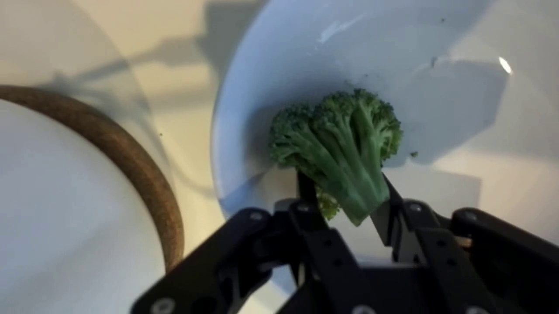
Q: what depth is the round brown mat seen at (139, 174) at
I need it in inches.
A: It's roughly 7.1 inches from the lens.
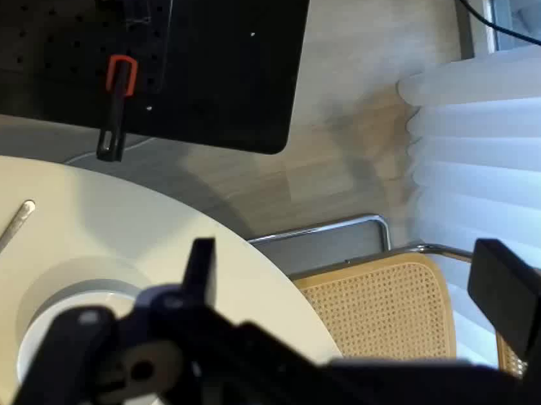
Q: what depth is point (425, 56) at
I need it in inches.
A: It's roughly 64.8 inches from the lens.
